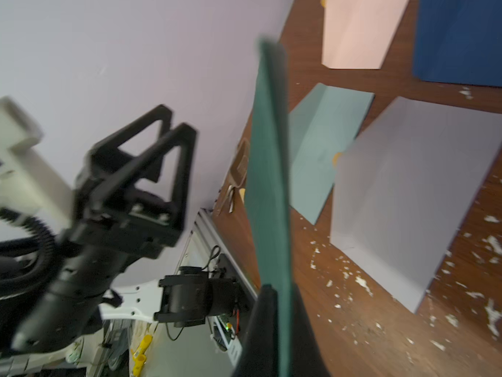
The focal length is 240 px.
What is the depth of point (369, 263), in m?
0.339
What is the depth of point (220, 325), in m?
0.522
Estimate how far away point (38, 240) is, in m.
0.187
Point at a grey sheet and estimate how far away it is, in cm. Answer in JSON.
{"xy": [413, 167], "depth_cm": 34.1}
